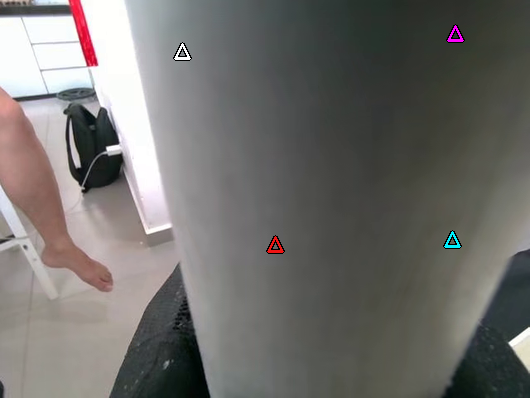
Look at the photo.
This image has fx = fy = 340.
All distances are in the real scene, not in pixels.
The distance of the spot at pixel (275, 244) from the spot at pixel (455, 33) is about 33 mm.
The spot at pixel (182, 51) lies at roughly 41 mm from the camera.
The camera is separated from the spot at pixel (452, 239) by 45 mm.
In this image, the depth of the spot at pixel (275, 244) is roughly 46 mm.
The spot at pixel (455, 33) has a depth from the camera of 35 mm.
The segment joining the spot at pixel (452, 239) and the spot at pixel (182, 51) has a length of 43 mm.
